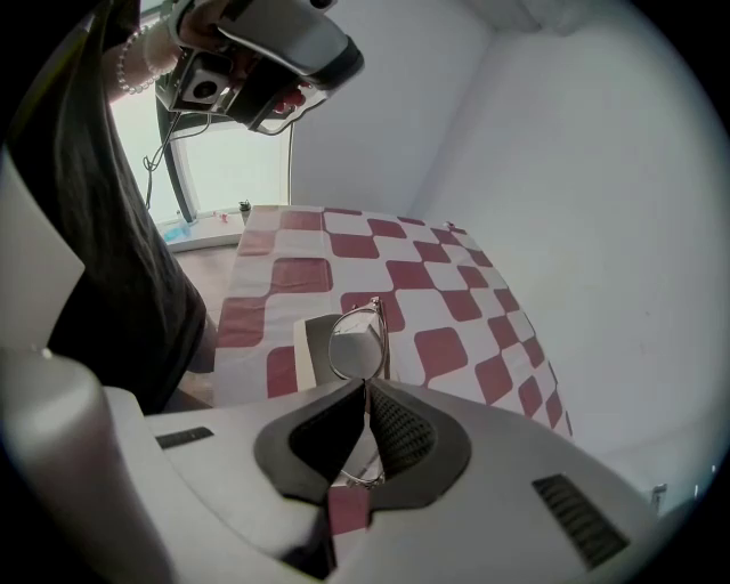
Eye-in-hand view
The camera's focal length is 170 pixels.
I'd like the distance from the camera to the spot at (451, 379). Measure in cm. 20.4
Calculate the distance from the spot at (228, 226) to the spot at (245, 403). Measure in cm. 150.2
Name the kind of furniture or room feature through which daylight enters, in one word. Window
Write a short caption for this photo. Gripper holding glasses over a checkered cloth
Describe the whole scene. A gripper with dark jaws holds a pair of thin-framed glasses above a pale, box-like object on a red and white checkered cloth. On the left, a person in dark clothing wearing a beaded bracelet holds another device. Plain pale walls and a bright window are in the background.
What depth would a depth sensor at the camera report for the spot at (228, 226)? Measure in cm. 109.8
